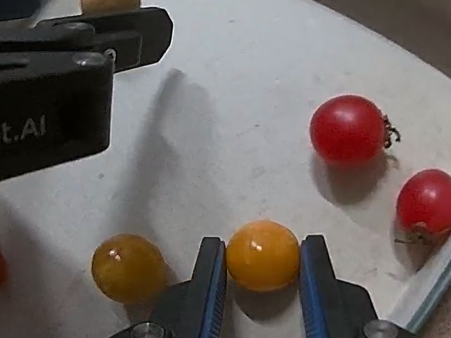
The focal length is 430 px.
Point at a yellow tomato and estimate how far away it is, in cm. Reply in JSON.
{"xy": [262, 254], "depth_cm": 11.5}
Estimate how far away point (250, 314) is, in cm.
13.1
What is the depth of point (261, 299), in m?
0.131
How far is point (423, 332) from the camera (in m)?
0.119
